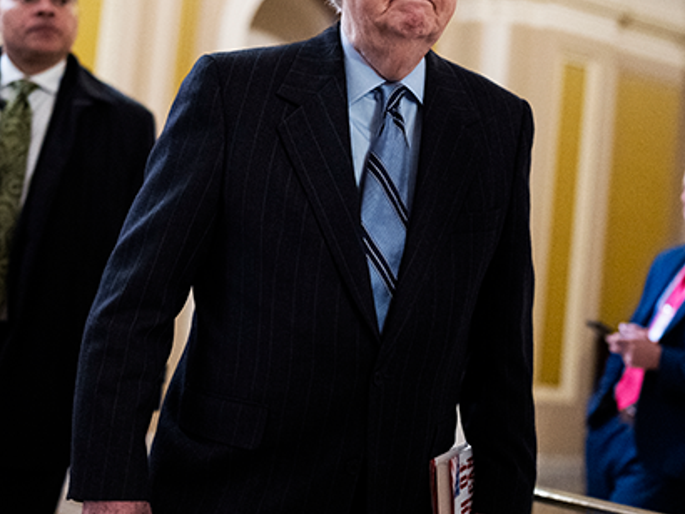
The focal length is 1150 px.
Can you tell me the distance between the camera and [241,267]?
1628 millimetres

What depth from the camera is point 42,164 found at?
9.16 feet

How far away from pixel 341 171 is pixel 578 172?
788 cm

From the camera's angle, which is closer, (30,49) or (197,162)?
(197,162)

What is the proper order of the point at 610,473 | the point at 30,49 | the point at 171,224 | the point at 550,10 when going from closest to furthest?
the point at 171,224 < the point at 30,49 < the point at 610,473 < the point at 550,10

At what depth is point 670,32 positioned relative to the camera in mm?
9777

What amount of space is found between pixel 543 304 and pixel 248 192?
306 inches

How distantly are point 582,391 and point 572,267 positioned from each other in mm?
1004

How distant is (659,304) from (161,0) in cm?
452

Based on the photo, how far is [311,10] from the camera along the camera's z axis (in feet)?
33.3

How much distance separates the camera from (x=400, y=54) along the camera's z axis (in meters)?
1.70

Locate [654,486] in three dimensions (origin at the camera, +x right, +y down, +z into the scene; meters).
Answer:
(0.92, 0.67, 3.37)

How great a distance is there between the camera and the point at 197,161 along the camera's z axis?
160 centimetres

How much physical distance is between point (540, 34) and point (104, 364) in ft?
25.6

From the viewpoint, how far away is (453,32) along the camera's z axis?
358 inches

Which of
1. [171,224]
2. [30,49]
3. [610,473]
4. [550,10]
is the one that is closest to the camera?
[171,224]

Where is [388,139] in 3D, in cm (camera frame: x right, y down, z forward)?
(7, -18, 172)

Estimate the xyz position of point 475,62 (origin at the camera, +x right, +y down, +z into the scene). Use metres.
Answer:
(1.04, -1.53, 8.95)

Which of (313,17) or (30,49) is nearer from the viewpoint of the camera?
(30,49)

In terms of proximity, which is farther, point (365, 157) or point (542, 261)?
point (542, 261)

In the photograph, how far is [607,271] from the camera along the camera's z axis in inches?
376

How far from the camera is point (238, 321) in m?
1.63

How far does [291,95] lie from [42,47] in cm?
142
